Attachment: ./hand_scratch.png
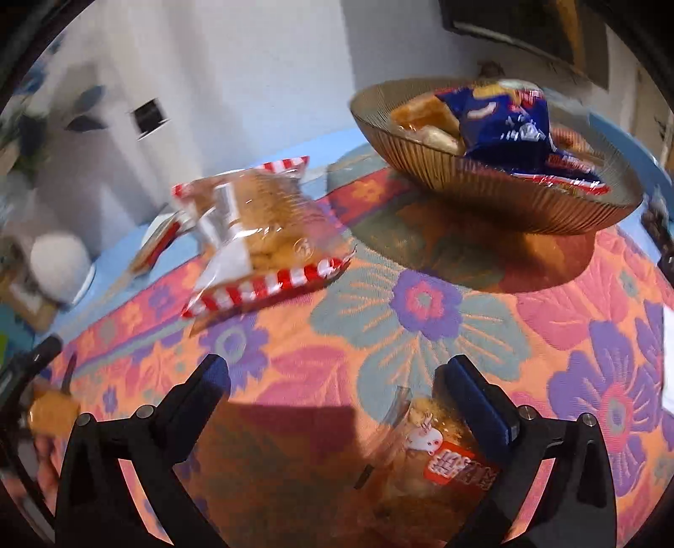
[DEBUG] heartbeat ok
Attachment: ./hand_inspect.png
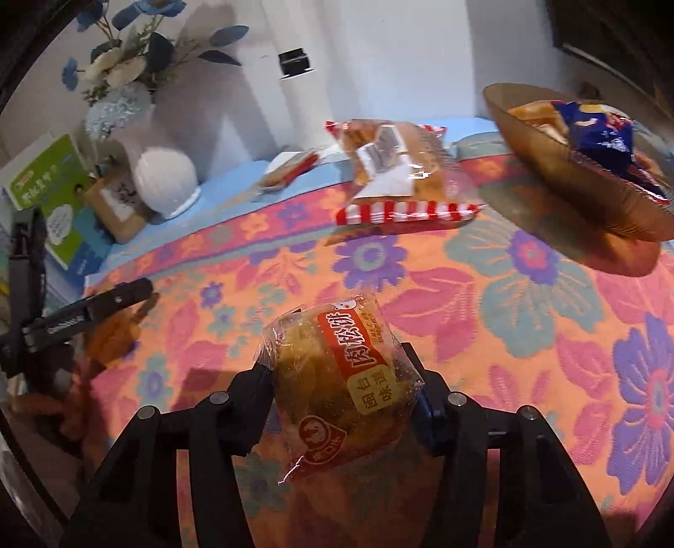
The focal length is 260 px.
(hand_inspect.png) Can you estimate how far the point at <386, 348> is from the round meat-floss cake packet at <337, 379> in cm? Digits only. 2.1
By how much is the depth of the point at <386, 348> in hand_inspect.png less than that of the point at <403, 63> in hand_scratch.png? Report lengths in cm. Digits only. 21.9
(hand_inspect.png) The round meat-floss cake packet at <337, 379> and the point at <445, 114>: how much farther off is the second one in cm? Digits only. 31.6
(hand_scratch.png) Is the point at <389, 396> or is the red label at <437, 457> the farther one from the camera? point at <389, 396>
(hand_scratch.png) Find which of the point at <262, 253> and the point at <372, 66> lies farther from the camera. point at <372, 66>
